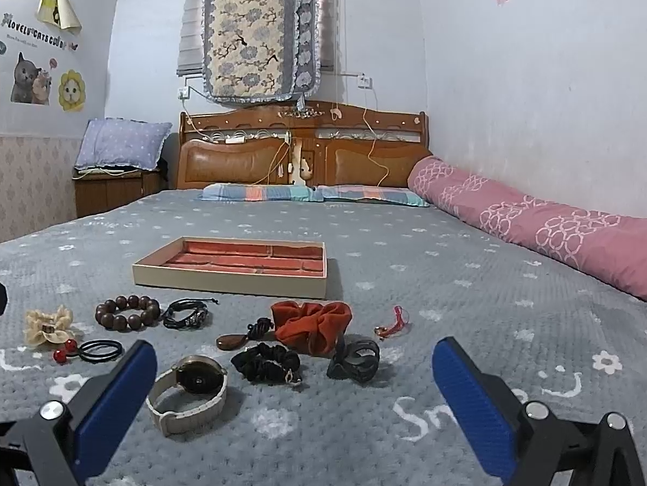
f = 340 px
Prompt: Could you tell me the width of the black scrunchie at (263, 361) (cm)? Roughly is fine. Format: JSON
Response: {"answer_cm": 7}

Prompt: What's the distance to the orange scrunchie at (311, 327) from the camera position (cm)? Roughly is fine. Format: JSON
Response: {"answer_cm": 35}

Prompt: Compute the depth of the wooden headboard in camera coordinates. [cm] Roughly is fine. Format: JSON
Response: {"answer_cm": 221}

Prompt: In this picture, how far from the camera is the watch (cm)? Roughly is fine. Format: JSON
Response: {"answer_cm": 27}

